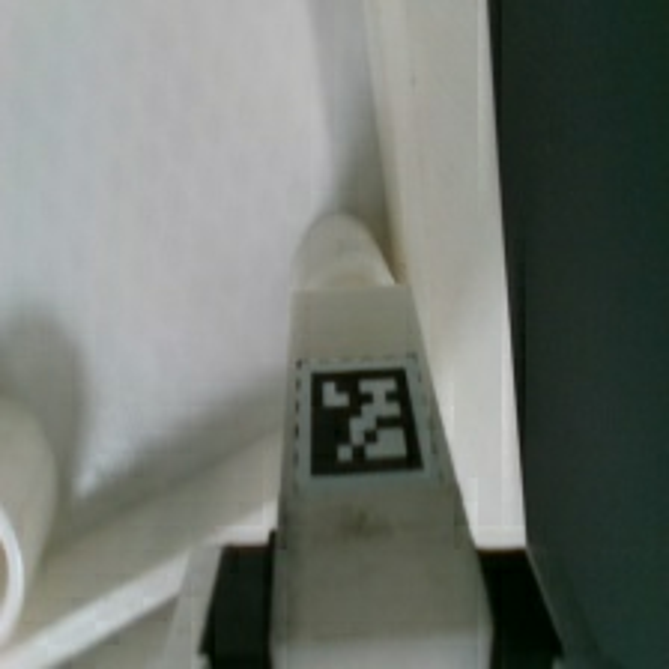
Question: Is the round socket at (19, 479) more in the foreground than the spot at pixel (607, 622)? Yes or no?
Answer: Yes

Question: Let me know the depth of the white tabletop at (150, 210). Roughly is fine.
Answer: About 0.15 m

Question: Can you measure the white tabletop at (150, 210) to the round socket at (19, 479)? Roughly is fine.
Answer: About 0.07 m

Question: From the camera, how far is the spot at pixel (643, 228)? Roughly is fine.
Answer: About 0.17 m

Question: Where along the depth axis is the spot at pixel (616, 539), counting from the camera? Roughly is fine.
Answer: About 0.19 m

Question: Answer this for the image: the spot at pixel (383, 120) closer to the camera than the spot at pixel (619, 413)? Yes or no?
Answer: Yes

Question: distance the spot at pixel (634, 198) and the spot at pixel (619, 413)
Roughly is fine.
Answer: About 0.05 m

